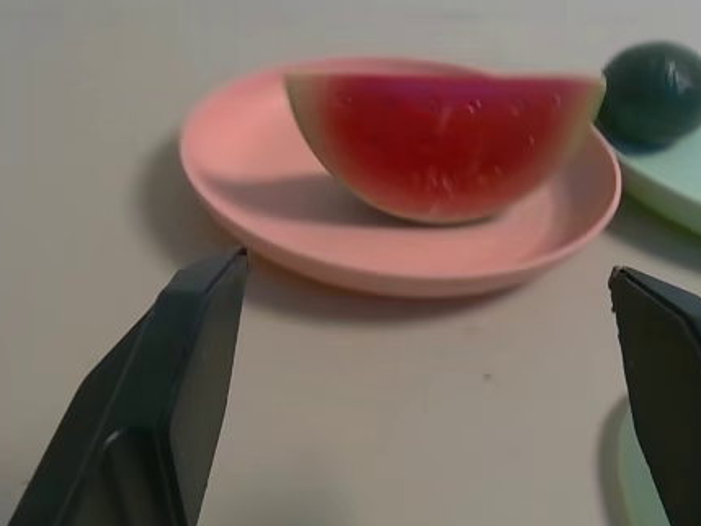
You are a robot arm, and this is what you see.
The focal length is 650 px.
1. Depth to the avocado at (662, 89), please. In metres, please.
0.32 metres
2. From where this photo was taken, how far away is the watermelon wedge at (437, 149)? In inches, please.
9 inches
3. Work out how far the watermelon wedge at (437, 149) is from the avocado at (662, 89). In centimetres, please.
15 centimetres
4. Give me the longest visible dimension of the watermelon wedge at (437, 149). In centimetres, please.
10 centimetres
